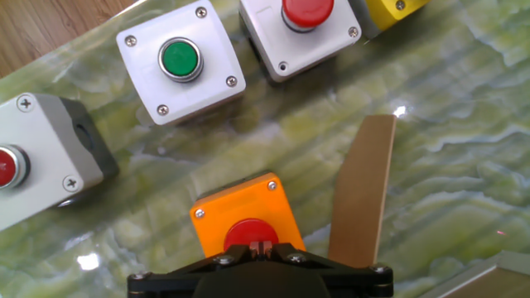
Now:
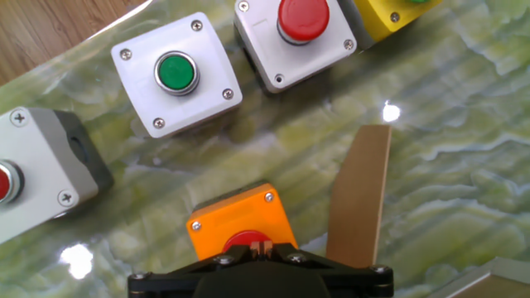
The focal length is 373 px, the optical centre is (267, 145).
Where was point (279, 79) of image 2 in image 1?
[283, 67]
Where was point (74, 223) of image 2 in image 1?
[79, 212]
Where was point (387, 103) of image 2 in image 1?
[393, 94]
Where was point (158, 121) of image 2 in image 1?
[162, 108]
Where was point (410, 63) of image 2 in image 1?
[416, 53]
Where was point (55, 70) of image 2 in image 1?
[62, 59]
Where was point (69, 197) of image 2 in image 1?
[73, 182]
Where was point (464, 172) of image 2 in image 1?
[471, 164]
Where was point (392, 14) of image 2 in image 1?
[398, 2]
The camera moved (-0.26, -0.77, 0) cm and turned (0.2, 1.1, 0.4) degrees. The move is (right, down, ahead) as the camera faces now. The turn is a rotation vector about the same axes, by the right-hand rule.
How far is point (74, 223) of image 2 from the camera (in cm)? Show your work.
Same point in image 1: (79, 212)
Lens distortion: small
Corrected for the turn = (79, 212) rotated by (-0.2, -1.1, -0.4) degrees = (70, 215)
Parallax in y = 215 - 223 = -8 px, too small to triangulate
Estimated depth ≈ 32.8 cm
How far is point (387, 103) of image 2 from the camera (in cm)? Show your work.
Same point in image 1: (393, 94)
Lens distortion: small
Corrected for the turn = (393, 94) rotated by (-0.2, -1.1, -0.4) degrees = (385, 95)
Parallax in y = 95 - 103 = -8 px, too small to triangulate
Estimated depth ≈ 35.3 cm
